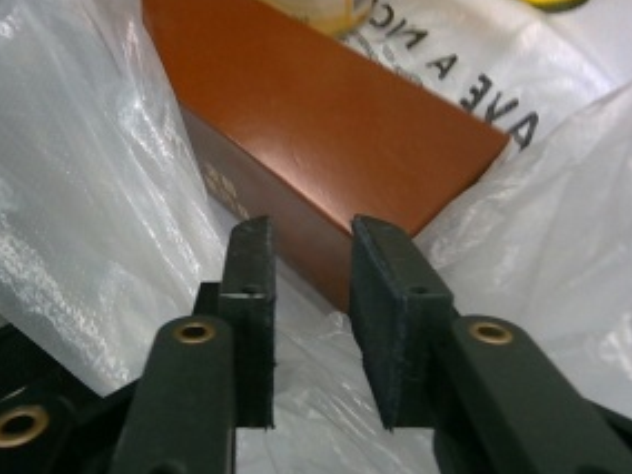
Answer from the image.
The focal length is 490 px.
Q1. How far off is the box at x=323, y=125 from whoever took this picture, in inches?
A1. 4.5

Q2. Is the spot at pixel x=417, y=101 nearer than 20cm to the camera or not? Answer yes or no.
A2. Yes.

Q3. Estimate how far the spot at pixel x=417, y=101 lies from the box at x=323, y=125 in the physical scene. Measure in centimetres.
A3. 2.2

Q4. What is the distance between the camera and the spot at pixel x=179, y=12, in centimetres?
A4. 15.6

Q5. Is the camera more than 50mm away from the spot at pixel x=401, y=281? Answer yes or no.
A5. Yes.

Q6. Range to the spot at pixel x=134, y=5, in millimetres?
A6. 158

